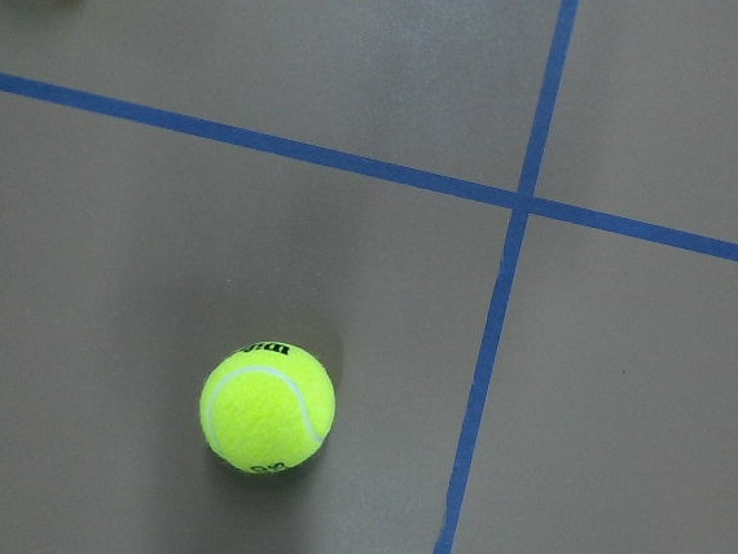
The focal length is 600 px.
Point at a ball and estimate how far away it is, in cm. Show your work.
Location: (268, 404)
Opposite edges: (200, 407), (334, 407)
Size in the image = 334 - 200 = 134 px
Actual size ≈ 6.7 cm
Distance = focal length × actual size / size in the image = 600 × 6.7 / 134 = 30.0 cm
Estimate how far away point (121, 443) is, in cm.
35.1
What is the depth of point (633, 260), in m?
0.356
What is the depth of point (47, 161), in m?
0.347
